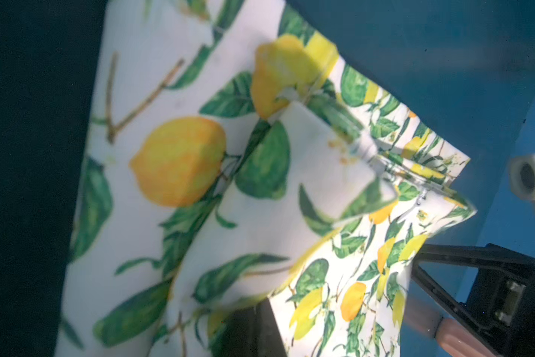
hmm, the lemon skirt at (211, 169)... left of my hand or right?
Left
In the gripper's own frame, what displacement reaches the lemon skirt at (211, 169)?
Left 1.3 cm; up 5.1 cm; forward 0.6 cm
